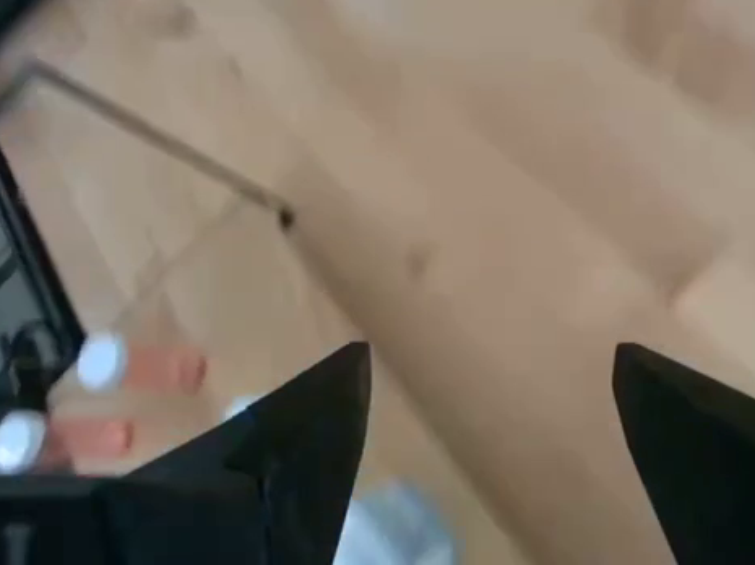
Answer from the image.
If the robot exchanged the positions of the white cap at [18, 440] and the bottle at [163, 369], would the white cap at [18, 440] appear on the left or right of the bottle at [163, 369]?
1) right
2) left
1)
If this photo were flipped top-to-bottom, would the bottle at [163, 369] appear to the right or left of the white cap at [18, 440]?
1) left
2) right
2)
